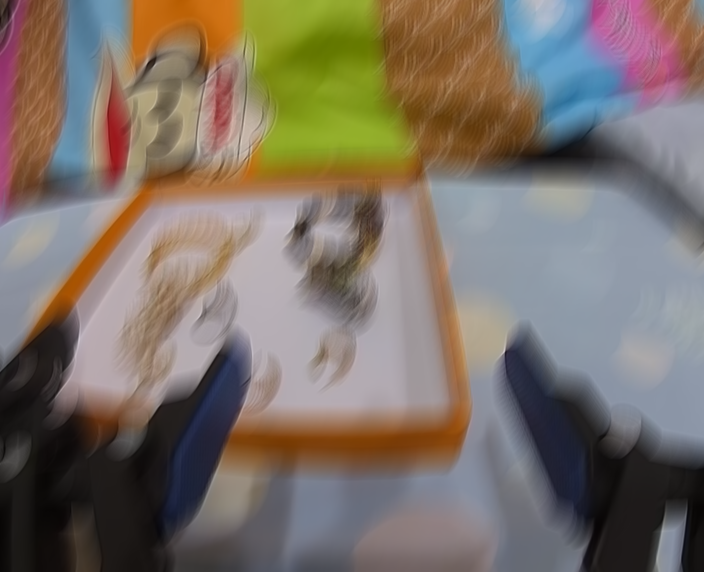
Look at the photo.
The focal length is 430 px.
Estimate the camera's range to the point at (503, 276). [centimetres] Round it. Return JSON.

{"estimate_cm": 24}

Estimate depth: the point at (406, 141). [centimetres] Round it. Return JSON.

{"estimate_cm": 42}

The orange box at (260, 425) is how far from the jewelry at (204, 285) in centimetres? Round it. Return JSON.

{"estimate_cm": 13}

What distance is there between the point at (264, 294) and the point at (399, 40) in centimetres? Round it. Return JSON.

{"estimate_cm": 32}

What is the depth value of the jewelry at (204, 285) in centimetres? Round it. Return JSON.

{"estimate_cm": 26}

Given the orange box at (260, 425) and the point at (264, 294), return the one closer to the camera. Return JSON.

{"estimate": "orange box at (260, 425)"}

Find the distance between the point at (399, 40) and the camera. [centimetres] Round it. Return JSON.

{"estimate_cm": 40}

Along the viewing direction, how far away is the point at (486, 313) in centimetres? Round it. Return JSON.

{"estimate_cm": 22}

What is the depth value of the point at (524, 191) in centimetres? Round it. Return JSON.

{"estimate_cm": 32}

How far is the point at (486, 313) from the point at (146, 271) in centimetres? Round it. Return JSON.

{"estimate_cm": 22}

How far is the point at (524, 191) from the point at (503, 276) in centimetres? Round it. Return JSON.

{"estimate_cm": 11}

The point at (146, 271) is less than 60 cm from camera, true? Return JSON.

{"estimate": true}

